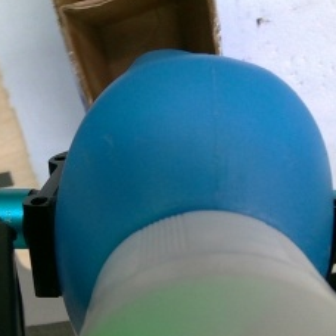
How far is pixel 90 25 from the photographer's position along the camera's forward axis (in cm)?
29.7

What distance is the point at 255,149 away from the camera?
3.21 inches

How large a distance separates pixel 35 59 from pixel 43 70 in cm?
1.4

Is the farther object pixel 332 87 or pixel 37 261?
pixel 332 87

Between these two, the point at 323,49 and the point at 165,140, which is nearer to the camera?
the point at 165,140

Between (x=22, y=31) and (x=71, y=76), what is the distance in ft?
0.24

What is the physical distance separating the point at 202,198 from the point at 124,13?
10.87 inches

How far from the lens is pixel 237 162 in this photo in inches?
3.13

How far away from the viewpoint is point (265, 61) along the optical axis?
1.218 feet

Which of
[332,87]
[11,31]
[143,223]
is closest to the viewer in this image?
[143,223]

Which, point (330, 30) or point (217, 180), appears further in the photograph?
point (330, 30)

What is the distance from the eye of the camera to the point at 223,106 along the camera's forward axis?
8.2 centimetres

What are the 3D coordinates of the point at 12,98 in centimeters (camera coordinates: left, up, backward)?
(19.0, 8.6, -37.6)

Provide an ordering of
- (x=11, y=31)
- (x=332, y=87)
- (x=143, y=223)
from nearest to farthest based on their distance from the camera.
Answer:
1. (x=143, y=223)
2. (x=11, y=31)
3. (x=332, y=87)

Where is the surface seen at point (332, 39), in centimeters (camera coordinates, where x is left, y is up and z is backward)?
(-18.1, 14.3, -36.9)

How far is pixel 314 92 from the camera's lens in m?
0.39

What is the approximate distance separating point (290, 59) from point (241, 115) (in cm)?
33.2

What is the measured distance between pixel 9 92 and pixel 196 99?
0.36 meters

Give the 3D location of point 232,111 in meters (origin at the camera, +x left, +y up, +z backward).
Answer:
(-0.016, 0.014, -0.082)

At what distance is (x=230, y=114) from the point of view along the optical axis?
0.08m

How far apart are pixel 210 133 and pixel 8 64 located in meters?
0.37

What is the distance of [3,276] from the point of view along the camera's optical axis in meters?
0.06

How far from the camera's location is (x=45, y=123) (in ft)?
1.27
